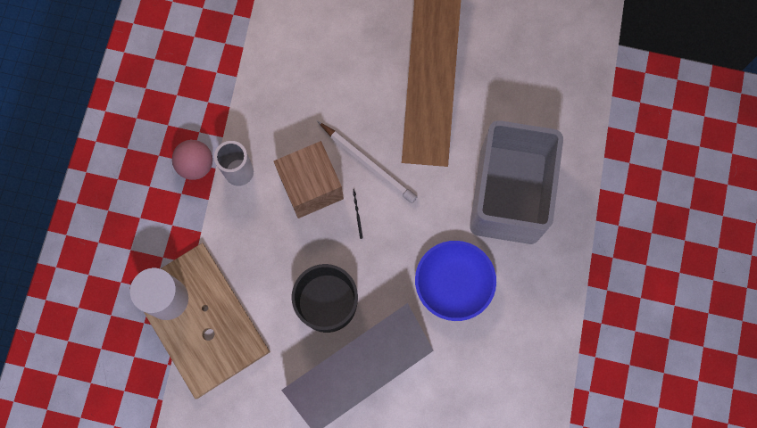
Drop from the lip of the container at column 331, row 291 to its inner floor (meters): 0.04
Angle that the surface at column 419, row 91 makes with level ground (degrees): 10
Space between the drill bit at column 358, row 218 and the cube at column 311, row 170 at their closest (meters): 0.01
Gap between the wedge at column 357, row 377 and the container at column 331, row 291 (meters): 0.02
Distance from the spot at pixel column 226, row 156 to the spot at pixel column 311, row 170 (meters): 0.09
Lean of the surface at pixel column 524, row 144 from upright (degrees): 0
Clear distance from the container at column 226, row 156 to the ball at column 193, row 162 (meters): 0.01
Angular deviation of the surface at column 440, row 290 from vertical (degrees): 89
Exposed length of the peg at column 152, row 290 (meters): 0.06
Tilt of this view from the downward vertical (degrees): 13
